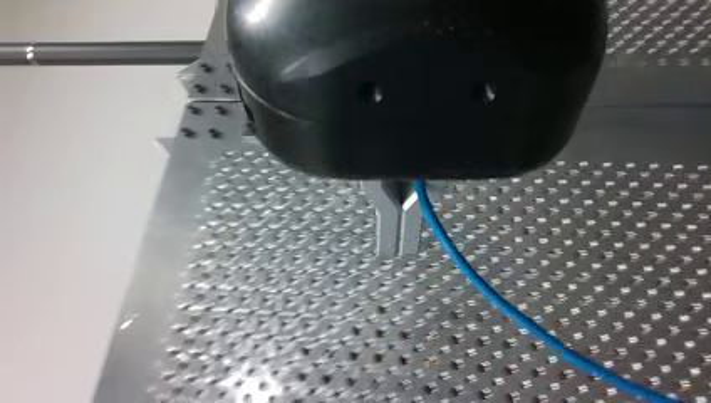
The depth at point (420, 340) is 40.7 centimeters.
The 3D distance between point (79, 360) and point (636, 296) comes to 47.5 centimeters.
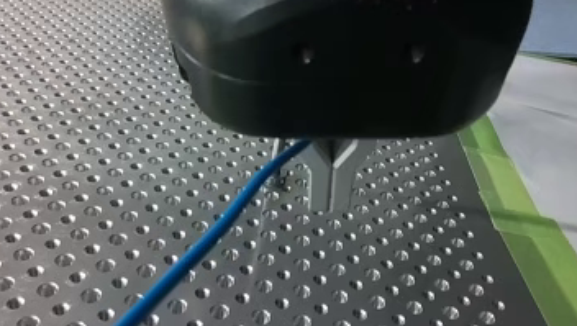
The depth at point (31, 253) is 25.1 centimeters.
The 3D distance between point (313, 223) and point (31, 253) comes to 15.4 centimeters.
